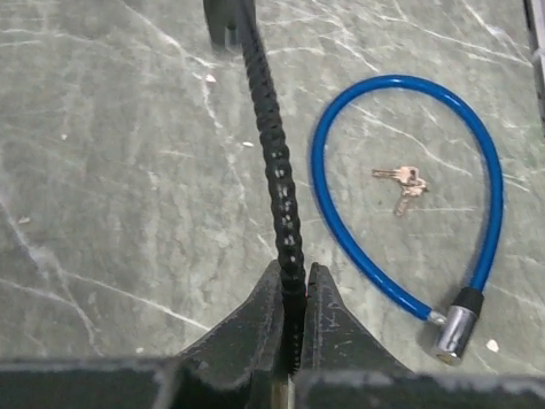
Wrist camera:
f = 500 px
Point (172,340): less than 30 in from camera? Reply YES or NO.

YES.

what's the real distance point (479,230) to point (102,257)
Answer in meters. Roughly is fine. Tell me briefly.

The distance of point (479,230) from point (102,257) is about 0.31 m.

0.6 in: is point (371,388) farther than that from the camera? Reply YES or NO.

YES.

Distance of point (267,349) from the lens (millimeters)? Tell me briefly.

Point (267,349) lies at roughly 84 mm from the camera.

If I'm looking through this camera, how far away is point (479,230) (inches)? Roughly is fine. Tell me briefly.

The camera sees point (479,230) at a depth of 16 in.

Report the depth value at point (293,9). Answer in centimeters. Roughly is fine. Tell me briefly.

Point (293,9) has a depth from the camera of 50 cm.

